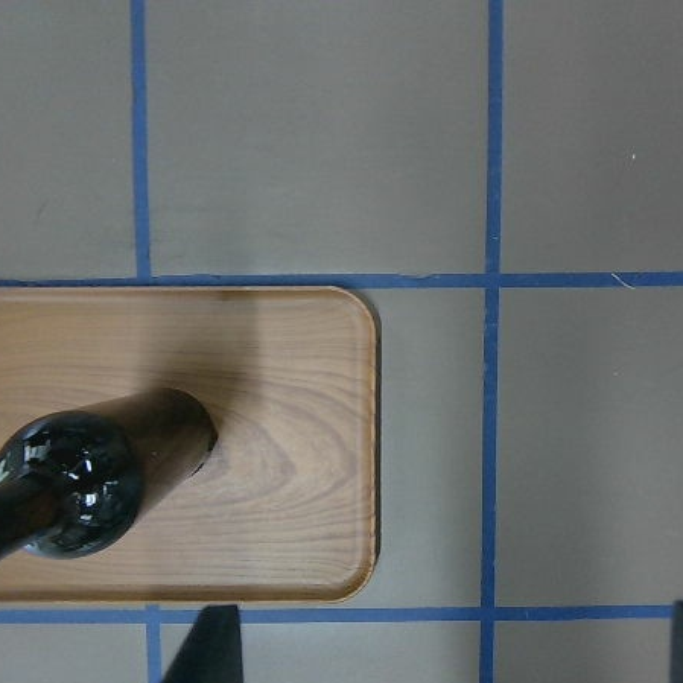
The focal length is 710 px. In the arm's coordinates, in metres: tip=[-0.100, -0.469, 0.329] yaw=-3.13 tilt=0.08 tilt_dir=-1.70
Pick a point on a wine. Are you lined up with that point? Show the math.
Wine: pixel (66, 482)
Going straight down, the gripper lands at: (413, 431)
Error right in the picture ≈ -0.163 m
Error up in the picture ≈ 0.003 m
Picture right, in the arm's axes = (cos(yaw), sin(yaw)) = (cos(-3.13), sin(-3.13)) = (-1.000, -0.012)
Picture up, in the arm's axes = (-sin(yaw), cos(yaw)) = (0.012, -1.000)
Move = error right × picture right + error up × picture up = -0.163 × (-1.000, -0.012) + 0.003 × (0.012, -1.000) = (0.163, -0.001) m
New position = tip + move = (-0.100, -0.469) + (0.163, -0.001) = (0.063, -0.470) m
Distance to move = √(0.163² + (-0.001)²) = 0.163 m
Lined up (within 0.02 m)? 0.163 ≥ 0.02, so no
